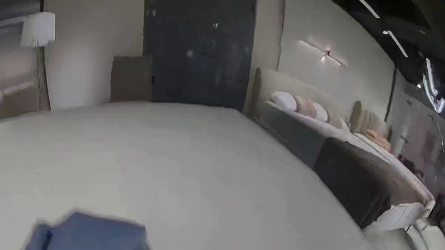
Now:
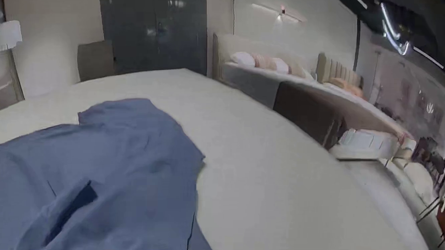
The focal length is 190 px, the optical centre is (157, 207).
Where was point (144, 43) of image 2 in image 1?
[184, 66]
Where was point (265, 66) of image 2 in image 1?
[305, 111]
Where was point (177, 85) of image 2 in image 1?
[241, 150]
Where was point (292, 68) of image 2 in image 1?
[331, 116]
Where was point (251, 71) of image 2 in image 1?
[291, 116]
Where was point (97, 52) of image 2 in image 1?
[134, 68]
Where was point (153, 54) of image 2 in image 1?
[192, 80]
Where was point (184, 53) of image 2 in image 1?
[224, 85]
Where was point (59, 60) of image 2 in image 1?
[92, 69]
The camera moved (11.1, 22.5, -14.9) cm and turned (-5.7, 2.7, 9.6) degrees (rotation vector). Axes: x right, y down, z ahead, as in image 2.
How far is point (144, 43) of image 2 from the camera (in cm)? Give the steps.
In image 1: (184, 66)
Lens distortion: too large to triangulate
Depth by eye ≈ 199.1 cm
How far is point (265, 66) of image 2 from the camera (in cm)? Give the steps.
In image 1: (305, 111)
Lens distortion: too large to triangulate
Depth by eye ≈ 179.7 cm
